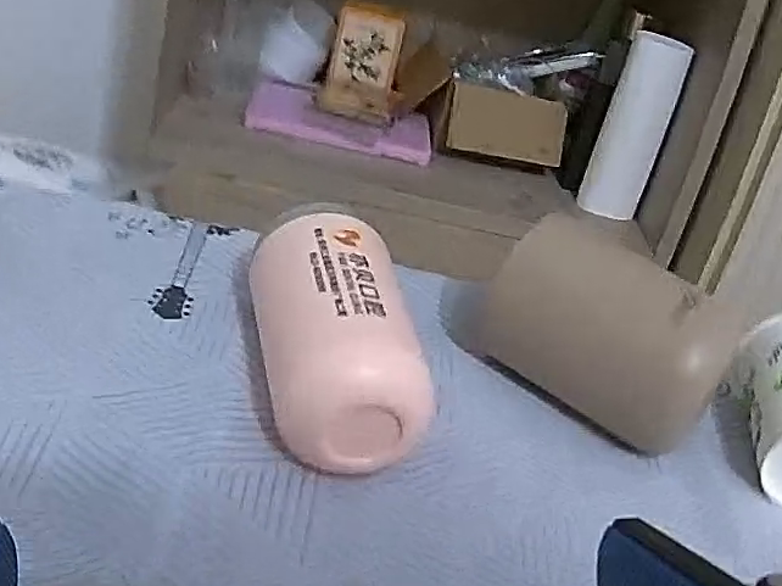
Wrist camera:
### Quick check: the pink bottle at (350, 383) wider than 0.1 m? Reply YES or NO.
NO

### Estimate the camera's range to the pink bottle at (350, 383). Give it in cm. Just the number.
31.9

